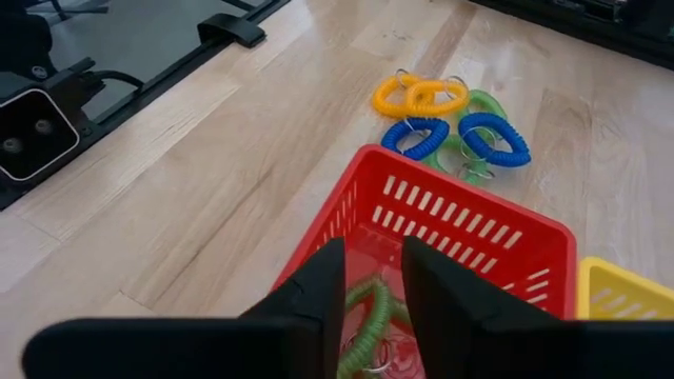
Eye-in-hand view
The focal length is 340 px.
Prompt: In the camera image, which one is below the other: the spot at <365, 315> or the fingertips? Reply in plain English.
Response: The spot at <365, 315> appears below the fingertips in the camera image.

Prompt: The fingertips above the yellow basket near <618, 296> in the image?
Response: Yep.

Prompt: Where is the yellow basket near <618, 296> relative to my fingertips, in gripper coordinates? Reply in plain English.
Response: Move 11.6 centimeters to the right, 4.3 centimeters down and 3.2 centimeters forward.

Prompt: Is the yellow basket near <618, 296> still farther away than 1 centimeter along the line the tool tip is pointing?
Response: Yep.

